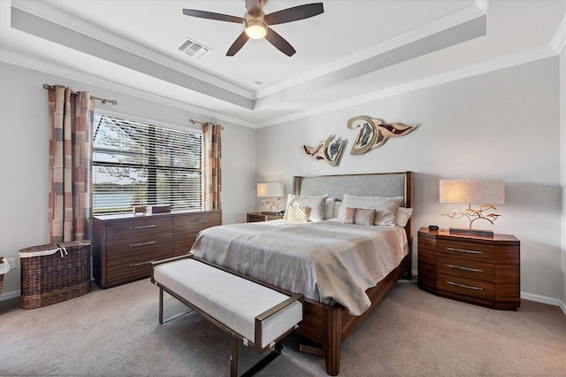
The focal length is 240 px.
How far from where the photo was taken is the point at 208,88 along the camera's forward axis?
381 cm

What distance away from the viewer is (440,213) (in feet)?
10.5

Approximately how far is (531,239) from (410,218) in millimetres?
1188

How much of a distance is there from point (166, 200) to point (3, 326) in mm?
2299

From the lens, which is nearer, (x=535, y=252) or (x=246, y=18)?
(x=246, y=18)

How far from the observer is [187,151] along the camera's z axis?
445 cm

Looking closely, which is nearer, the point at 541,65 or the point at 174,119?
the point at 541,65

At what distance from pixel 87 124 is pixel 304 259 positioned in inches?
131

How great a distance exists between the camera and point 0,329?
2.10 metres

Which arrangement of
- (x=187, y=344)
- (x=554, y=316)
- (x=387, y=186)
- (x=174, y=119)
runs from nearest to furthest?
(x=187, y=344), (x=554, y=316), (x=387, y=186), (x=174, y=119)

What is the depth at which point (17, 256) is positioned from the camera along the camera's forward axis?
2.75 meters

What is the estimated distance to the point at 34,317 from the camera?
230 centimetres

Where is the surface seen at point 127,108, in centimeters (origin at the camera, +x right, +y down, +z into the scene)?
(-233, -120, 362)

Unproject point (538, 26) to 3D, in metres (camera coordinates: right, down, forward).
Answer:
(2.37, -1.51, 2.24)

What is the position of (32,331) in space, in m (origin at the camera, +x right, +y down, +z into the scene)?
(-2.15, 1.23, 2.07)

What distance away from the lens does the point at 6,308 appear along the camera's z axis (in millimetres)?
2465

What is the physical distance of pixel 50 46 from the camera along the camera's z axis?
2.50m

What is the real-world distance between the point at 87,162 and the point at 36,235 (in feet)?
3.34

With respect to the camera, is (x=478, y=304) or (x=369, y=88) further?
(x=369, y=88)

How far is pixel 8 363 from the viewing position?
5.50ft

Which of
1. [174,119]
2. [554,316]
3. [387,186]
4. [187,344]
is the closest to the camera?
[187,344]

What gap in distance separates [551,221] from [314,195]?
290cm

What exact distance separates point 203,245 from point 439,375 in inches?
89.9
